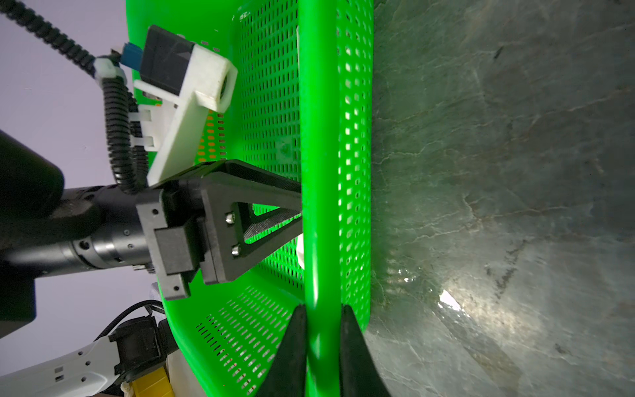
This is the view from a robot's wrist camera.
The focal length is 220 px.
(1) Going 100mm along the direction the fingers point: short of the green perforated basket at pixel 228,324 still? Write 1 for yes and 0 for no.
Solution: 0
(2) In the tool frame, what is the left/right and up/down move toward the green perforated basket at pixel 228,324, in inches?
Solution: left 3.5in, then down 4.6in
